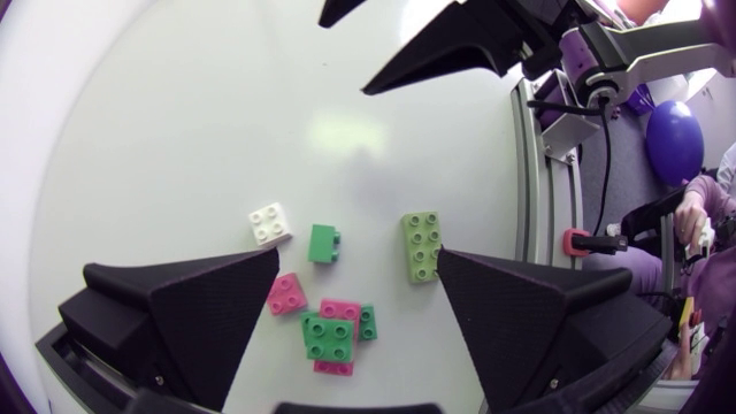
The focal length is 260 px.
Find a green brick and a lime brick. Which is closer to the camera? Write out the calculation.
Green brick: at (331, 336), depth ≈ 15.8 cm
Lime brick: at (422, 245), depth ≈ 22.3 cm
Comparison: 15.8 < 22.3
Closer: green brick
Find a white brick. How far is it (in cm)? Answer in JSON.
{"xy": [269, 223], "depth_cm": 22.6}
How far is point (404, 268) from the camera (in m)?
0.235
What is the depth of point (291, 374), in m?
0.198
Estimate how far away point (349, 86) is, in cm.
29.9
